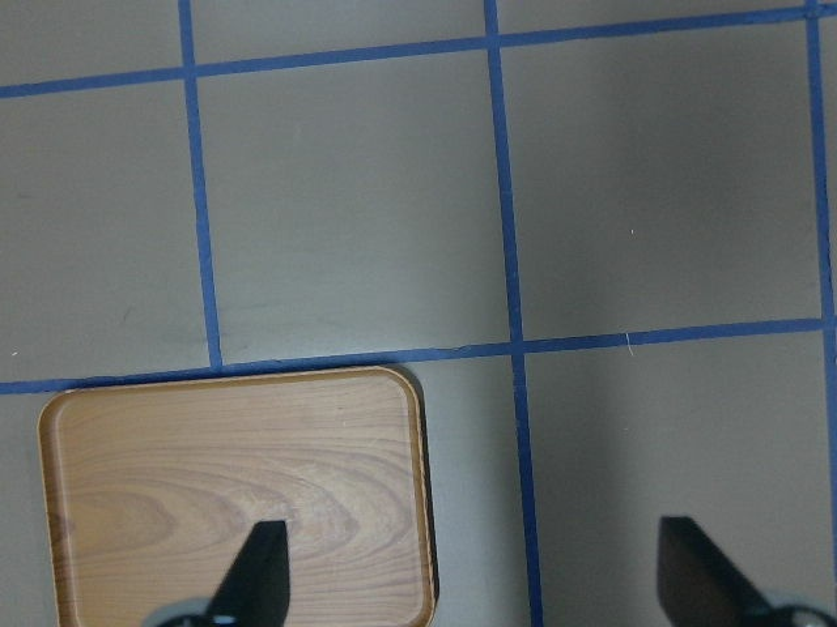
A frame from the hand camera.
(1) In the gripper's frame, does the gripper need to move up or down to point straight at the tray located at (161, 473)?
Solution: down
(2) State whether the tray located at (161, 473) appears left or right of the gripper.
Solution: left
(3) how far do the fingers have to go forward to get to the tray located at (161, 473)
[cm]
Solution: 32.6
